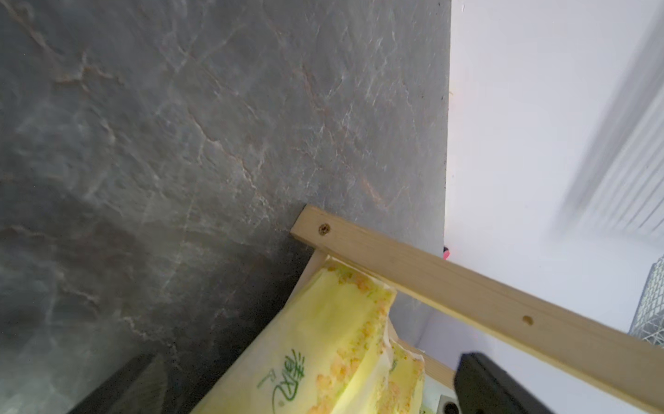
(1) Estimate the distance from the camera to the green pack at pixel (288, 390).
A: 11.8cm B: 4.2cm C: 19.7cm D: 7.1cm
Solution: A
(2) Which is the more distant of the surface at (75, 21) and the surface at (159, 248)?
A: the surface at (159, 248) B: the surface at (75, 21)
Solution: A
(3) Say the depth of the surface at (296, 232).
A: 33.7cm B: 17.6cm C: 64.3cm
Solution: B
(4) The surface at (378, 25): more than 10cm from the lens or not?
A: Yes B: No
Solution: A
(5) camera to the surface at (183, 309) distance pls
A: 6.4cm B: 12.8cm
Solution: B
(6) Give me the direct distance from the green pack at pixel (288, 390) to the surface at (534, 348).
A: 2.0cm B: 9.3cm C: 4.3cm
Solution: B
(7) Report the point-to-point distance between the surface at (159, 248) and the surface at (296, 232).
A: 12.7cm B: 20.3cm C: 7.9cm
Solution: C
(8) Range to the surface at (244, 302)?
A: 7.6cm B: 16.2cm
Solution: B
